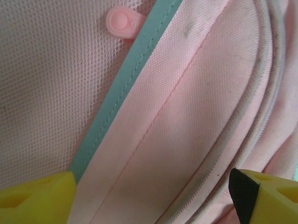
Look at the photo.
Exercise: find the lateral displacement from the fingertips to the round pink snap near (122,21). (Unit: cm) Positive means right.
-1.5
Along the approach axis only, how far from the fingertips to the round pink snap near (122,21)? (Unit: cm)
2.5
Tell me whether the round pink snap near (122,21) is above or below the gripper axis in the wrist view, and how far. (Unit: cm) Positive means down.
-7.3
